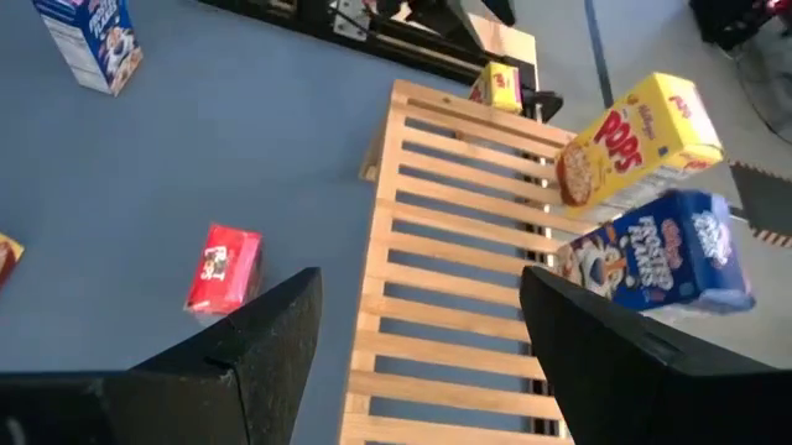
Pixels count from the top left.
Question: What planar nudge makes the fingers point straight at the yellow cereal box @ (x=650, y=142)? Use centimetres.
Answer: Right: 18.5 centimeters, up: 0.5 centimeters

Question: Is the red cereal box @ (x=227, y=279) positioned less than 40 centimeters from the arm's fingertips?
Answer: Yes

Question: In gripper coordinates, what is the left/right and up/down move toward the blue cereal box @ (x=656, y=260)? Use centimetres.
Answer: Right: 16.1 centimeters, down: 5.9 centimeters

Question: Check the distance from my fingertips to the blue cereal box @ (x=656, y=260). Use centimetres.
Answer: 22.0 centimeters

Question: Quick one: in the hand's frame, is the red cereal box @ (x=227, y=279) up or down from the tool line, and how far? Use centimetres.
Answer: Down: 9.9 centimeters

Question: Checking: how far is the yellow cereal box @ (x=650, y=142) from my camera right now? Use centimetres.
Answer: 30.4 centimeters

